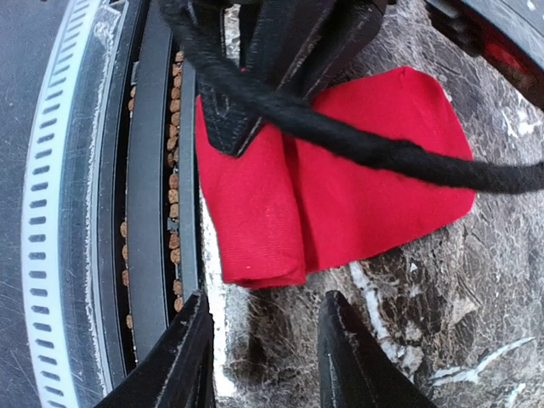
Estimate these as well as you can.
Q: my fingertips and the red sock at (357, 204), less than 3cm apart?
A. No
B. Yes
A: A. No
